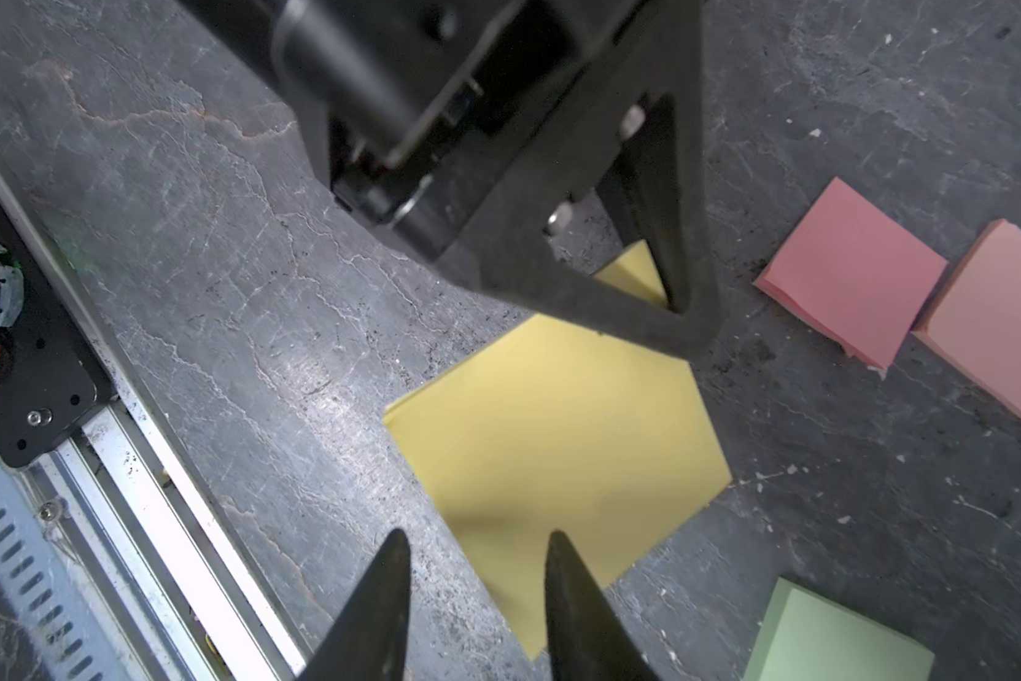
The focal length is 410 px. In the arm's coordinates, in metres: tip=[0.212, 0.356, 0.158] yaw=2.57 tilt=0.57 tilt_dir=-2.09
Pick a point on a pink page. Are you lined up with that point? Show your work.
Pink page: at (853, 272)
Spot straight below the gripper: (484, 542)
Error right in the image ≈ 0.206 m
Error up in the image ≈ 0.090 m
Image right, in the arm's axes = (cos(yaw), sin(yaw)) = (cos(2.57), sin(2.57)) = (-0.841, 0.541)
Image up, in the arm's axes = (-sin(yaw), cos(yaw)) = (-0.541, -0.841)
Move = error right · image right + error up · image up = 0.206 · (-0.841, 0.541) + 0.090 · (-0.541, -0.841) = (-0.222, 0.036) m
Target = tip + move = (0.212, 0.356) + (-0.222, 0.036) = (-0.010, 0.392) m
Length of the move = √((-0.222)² + 0.036²) = 0.225 m
Lined up (within 0.02 m)? 0.225 ≥ 0.02, so no
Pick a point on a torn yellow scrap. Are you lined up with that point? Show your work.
Torn yellow scrap: at (562, 433)
Spot straight below the gripper: (484, 542)
Error right in the image ≈ 0.019 m
Error up in the image ≈ 0.024 m
Image right, in the arm's axes = (cos(yaw), sin(yaw)) = (cos(2.57), sin(2.57)) = (-0.841, 0.541)
Image up, in the arm's axes = (-sin(yaw), cos(yaw)) = (-0.541, -0.841)
Move = error right · image right + error up · image up = 0.019 · (-0.841, 0.541) + 0.024 · (-0.541, -0.841) = (-0.029, -0.010) m
Target = tip + move = (0.212, 0.356) + (-0.029, -0.010) = (0.183, 0.346) m
Length of the move = √((-0.029)² + (-0.010)²) = 0.031 m
Lined up (within 0.02 m)? 0.031 ≥ 0.02, so no
